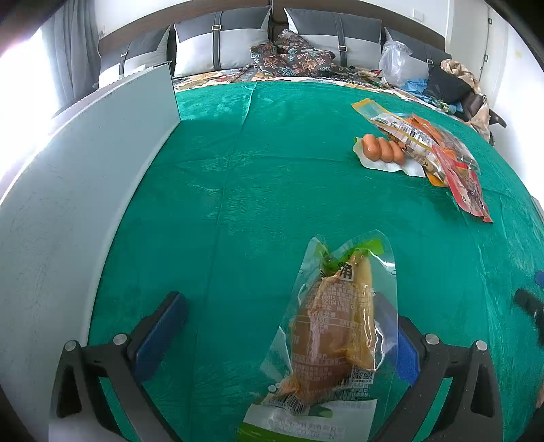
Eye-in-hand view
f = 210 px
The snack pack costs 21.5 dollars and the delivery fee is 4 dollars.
For my depth test, please say which of the sausage pack at (384, 153) and pixel (172, 315) is the farther object. the sausage pack at (384, 153)
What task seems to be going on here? A gripper seems to be picking up or putting down a clear pack of brown food on a green surface.
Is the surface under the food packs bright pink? No, it's green.
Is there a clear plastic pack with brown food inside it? Yes, there is.
Looking at this photo, what's the depth of pixel (311, 233)? Roughly is fine. 0.15 m
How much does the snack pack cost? The snack pack costs 21.5 dollars.
